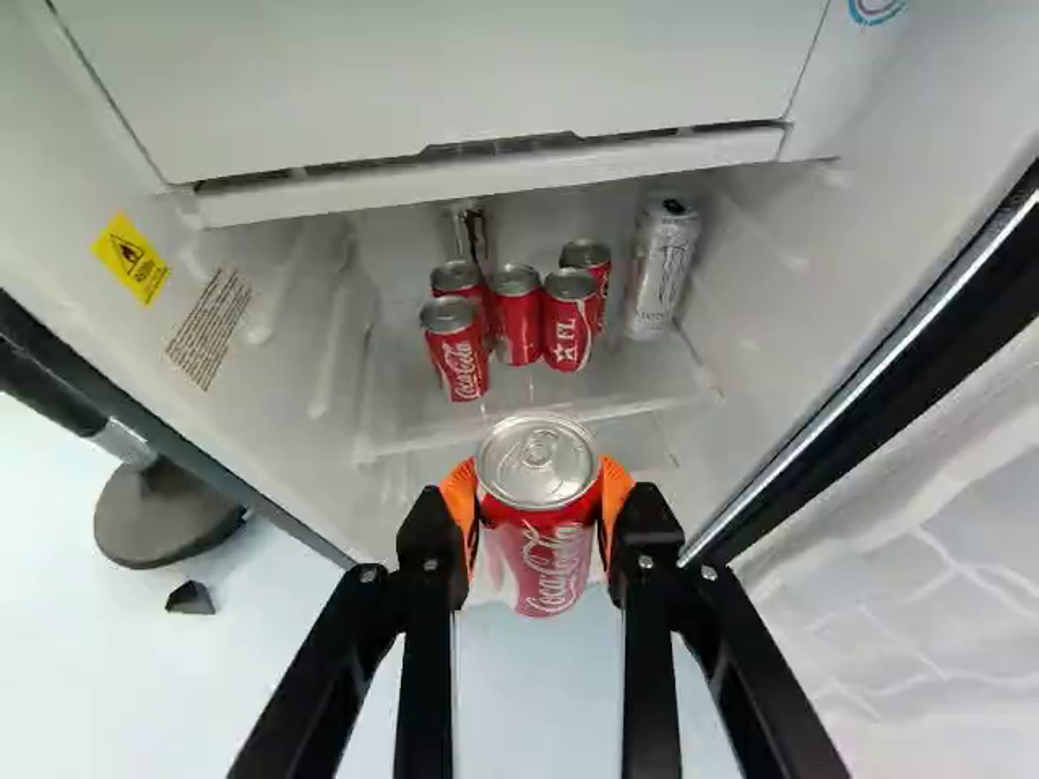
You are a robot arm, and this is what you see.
> In pixel coordinates, is x of the silver can @ [669, 219] minus x of the red can @ [452, 336] negative or positive?
positive
> From the camera's view, a person staring at the red can @ [452, 336] hears 'look at the silver can @ [669, 219]'. Which way do they turn, right or left?
right
